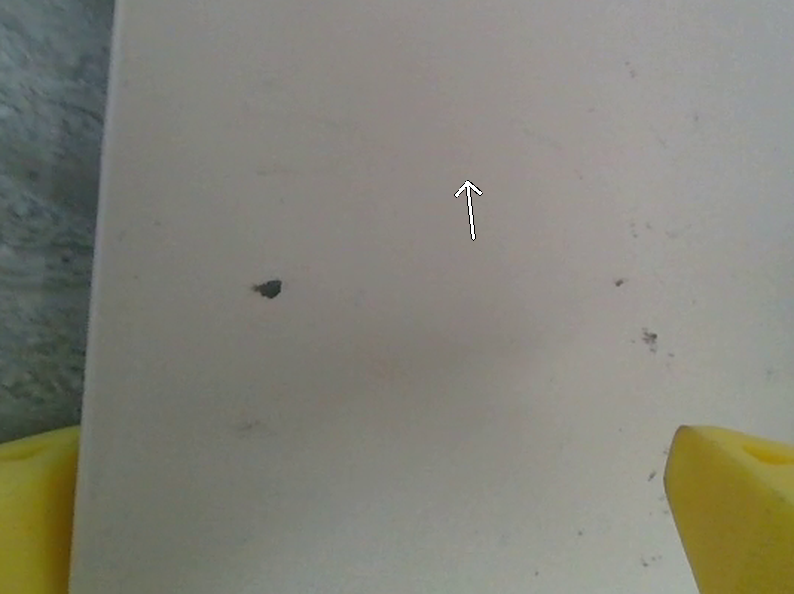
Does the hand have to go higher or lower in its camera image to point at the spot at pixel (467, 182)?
up
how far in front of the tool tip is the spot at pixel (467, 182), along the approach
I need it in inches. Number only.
1.8
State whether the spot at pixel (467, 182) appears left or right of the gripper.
right
